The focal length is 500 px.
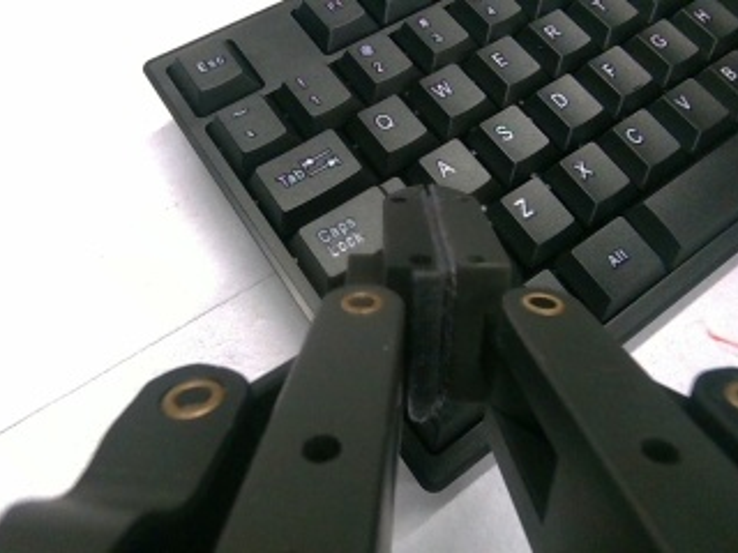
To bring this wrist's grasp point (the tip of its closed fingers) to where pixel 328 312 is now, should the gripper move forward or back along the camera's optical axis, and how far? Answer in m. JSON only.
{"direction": "back", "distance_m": 0.033}

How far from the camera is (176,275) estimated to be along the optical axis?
128mm

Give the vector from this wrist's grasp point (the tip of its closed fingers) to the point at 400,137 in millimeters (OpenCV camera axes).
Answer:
(-2, -29, 12)

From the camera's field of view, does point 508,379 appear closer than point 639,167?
Yes

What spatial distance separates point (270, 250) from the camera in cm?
11.2

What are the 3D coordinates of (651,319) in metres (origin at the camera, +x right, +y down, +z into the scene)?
(0.064, 0.010, 0.110)

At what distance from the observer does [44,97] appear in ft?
0.479

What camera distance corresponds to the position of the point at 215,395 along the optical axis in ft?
0.210

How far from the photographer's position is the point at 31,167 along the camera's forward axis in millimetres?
137

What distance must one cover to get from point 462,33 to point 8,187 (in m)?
0.127

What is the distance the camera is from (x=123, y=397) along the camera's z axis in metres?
0.116

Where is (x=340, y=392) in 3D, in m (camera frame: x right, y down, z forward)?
(-0.003, 0.014, 0.060)

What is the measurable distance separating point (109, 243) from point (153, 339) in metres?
0.029

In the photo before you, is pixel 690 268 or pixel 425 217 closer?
pixel 425 217

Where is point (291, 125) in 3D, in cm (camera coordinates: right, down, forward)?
(-1.9, -3.8, 12.6)

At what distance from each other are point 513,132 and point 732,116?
61mm

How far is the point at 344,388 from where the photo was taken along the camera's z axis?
2.39 inches

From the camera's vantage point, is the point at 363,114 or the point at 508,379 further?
the point at 363,114

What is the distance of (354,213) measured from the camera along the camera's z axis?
113 mm

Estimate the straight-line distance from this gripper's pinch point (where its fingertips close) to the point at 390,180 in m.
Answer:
0.021

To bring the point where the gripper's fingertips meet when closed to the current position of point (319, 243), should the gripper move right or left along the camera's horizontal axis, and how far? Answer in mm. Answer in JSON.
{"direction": "left", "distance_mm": 20}

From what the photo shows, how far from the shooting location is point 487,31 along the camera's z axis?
13.4cm

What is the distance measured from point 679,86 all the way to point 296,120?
0.331 ft

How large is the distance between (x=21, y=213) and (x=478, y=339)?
12.2cm

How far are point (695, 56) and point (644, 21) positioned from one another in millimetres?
18
